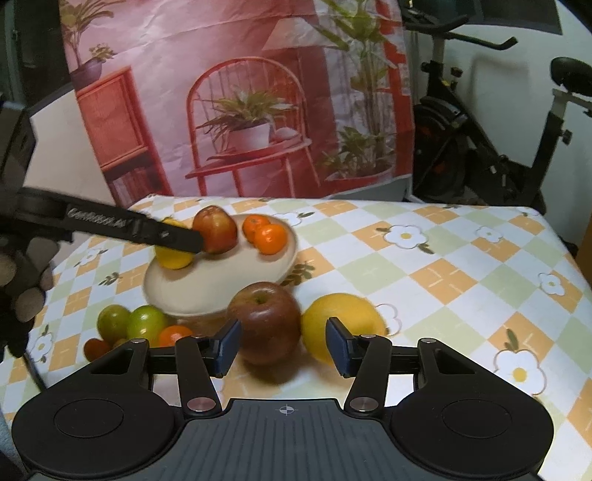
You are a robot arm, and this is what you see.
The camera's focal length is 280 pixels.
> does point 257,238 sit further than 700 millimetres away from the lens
no
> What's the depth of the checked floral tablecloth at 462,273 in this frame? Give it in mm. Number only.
256
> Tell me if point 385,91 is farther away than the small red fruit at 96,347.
yes
